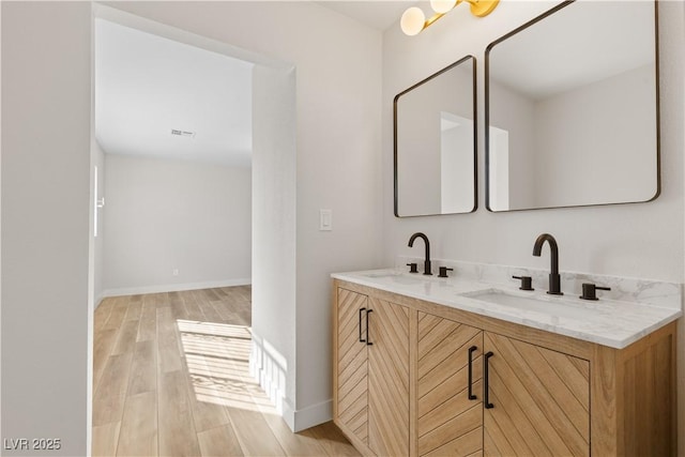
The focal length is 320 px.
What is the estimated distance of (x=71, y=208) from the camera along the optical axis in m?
1.26

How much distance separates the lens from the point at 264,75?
2.36 meters

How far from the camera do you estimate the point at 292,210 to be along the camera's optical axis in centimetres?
190

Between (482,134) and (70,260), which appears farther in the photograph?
(482,134)

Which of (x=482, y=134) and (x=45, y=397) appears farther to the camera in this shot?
(x=482, y=134)

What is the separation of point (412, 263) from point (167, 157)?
18.6ft

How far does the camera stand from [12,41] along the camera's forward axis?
46.1 inches

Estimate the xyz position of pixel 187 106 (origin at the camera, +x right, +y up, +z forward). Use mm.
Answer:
(-1706, 1346, 3496)

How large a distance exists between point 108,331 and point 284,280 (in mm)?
2933

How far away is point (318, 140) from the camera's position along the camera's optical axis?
1.94 meters

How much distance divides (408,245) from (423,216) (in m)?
0.20

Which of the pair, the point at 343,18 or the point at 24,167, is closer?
the point at 24,167

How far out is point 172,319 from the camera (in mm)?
4148

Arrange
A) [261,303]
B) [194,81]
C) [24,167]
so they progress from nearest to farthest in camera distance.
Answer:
[24,167] < [261,303] < [194,81]

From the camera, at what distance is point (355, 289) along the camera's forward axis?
5.59 ft

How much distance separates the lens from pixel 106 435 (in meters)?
1.79

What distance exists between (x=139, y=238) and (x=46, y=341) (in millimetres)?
5350

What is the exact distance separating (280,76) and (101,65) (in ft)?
5.60

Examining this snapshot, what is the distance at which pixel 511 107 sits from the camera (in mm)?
1502

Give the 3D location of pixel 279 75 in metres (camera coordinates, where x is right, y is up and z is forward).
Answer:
(-0.41, 1.00, 2.06)

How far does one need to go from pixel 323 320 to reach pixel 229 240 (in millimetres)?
5322

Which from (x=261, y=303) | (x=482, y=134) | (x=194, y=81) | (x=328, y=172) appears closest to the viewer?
(x=482, y=134)

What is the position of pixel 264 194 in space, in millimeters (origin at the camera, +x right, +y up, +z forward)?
(-577, 255, 2357)
